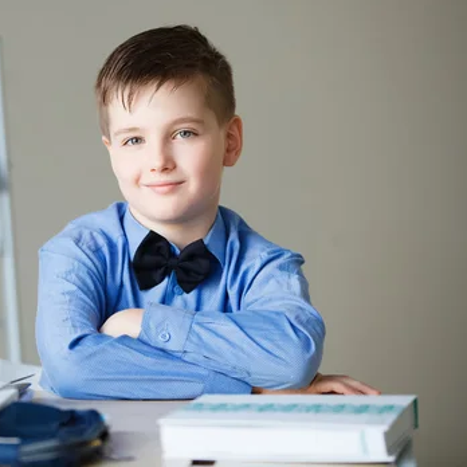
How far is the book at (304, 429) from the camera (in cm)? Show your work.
Opposite edges: (159, 429), (417, 429)
Physical span ≈ 21.8 cm
Span in pixels = 417 - 159 = 258 px
Focal length ≈ 1590 px
Depth = focal length * physical span / span in pixels = 1590 * 21.8 / 258 = 134.3 cm
